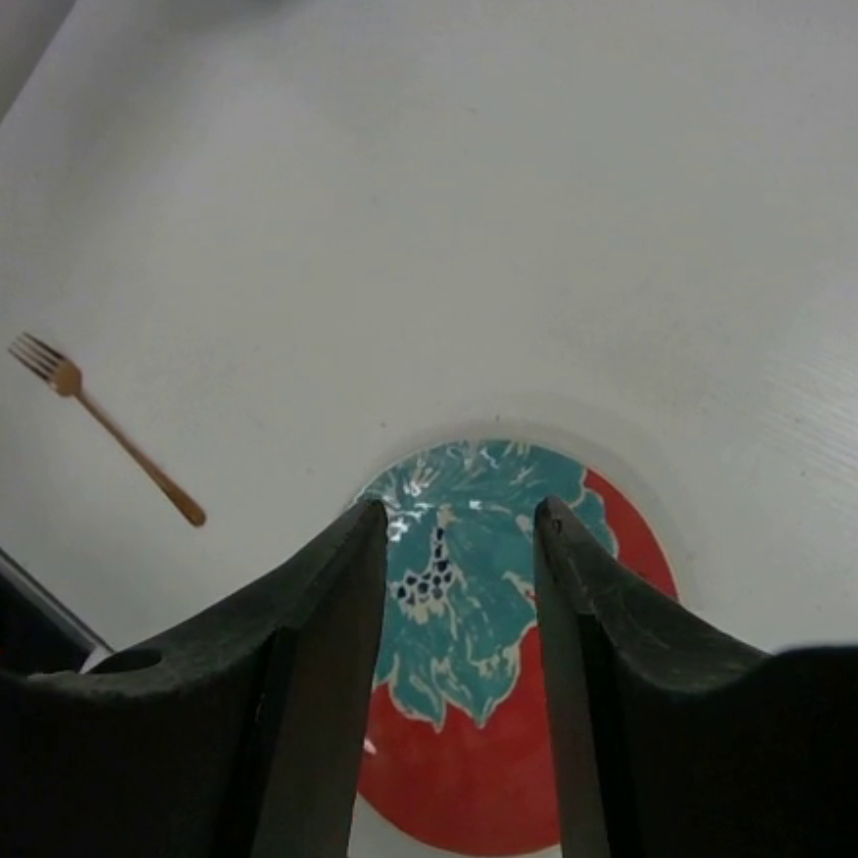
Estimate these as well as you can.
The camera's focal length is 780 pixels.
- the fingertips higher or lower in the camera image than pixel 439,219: lower
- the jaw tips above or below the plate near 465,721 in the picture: above
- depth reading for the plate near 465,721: 0.411 m
